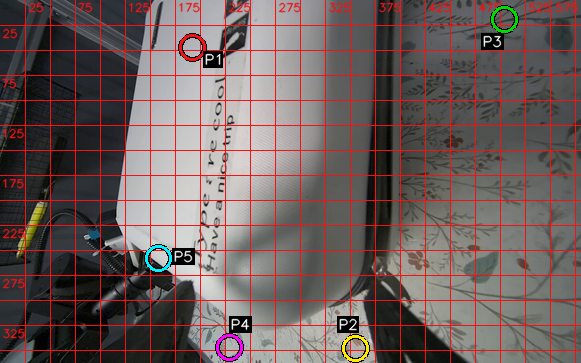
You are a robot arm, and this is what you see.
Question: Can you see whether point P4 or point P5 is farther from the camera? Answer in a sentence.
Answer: The farther one is point P4.

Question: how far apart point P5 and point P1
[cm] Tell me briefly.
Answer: About 15.2 cm apart.

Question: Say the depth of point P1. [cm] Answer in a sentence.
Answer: It's 15.6 cm away.

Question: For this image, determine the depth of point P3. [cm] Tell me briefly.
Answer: About 21.1 cm from the camera.

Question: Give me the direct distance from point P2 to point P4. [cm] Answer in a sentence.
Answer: That's roughly 24.8 cm.

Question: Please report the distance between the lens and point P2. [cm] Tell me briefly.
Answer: 24.4 cm or so.

